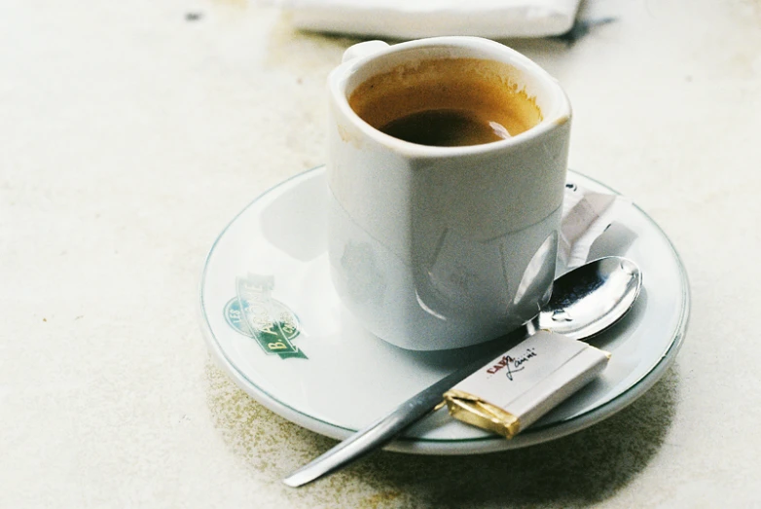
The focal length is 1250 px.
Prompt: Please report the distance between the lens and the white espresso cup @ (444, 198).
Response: around 11.4 inches

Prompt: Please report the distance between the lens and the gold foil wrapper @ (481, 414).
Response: around 11.3 inches

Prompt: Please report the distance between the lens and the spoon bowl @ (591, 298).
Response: around 13.1 inches

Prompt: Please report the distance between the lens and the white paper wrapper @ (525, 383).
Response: around 11.5 inches

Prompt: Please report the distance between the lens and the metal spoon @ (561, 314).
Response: around 13.0 inches

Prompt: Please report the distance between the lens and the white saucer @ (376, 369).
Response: around 12.5 inches

